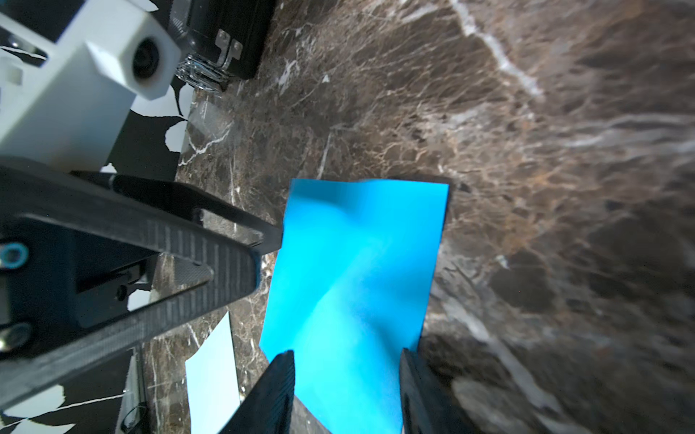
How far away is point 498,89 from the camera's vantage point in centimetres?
8.8

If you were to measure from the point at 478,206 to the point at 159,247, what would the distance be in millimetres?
107

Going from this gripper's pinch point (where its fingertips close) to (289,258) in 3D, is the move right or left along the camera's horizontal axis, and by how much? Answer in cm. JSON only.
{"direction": "left", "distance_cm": 3.8}

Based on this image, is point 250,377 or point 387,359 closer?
point 387,359

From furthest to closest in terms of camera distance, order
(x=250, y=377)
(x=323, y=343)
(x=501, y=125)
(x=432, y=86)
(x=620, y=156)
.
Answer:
1. (x=250, y=377)
2. (x=323, y=343)
3. (x=432, y=86)
4. (x=501, y=125)
5. (x=620, y=156)

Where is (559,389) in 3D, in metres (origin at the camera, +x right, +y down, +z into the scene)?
(0.060, 0.043, 0.067)

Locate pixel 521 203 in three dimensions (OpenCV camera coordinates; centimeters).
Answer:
(5.8, -0.6, 7.9)

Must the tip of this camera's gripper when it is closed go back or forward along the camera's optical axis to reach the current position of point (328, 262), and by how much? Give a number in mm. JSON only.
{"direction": "forward", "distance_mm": 40}

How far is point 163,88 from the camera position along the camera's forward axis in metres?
0.114

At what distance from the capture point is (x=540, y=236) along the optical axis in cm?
7.4

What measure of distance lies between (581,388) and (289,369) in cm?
8.6

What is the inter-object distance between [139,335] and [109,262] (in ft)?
0.215

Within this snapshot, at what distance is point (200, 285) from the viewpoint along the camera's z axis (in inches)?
3.20

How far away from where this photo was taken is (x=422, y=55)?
11.2 cm

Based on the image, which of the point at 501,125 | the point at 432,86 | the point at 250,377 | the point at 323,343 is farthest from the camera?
the point at 250,377

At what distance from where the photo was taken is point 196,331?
0.279 meters

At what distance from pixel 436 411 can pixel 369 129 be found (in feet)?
0.374

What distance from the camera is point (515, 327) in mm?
76

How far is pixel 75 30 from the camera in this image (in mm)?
82

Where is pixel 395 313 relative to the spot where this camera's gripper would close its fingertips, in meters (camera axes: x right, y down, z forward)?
(0.021, -0.015, 0.008)

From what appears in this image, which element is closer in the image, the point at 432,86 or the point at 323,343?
the point at 432,86

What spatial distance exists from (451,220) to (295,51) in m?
0.185

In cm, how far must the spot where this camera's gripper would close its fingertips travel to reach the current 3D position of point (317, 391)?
4.8

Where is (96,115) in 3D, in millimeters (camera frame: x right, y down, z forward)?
(-99, -40, 97)

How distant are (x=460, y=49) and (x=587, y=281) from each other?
0.090 m

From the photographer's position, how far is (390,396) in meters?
0.099
